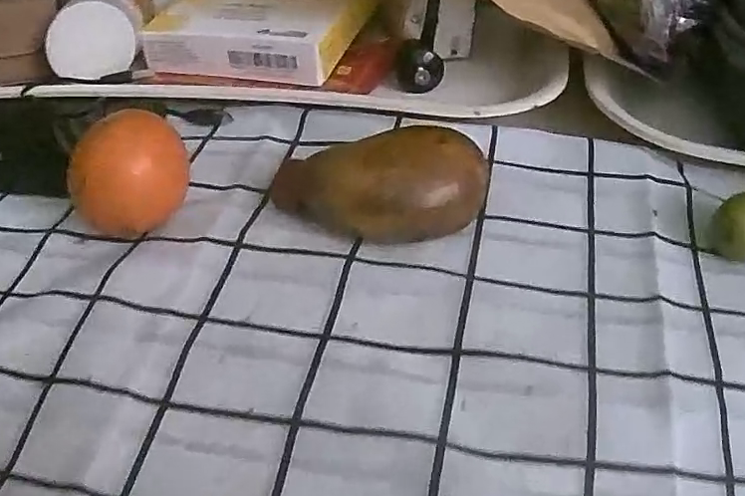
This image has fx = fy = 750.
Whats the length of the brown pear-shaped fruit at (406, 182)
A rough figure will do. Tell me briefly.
Somewhere around 0.09 meters.

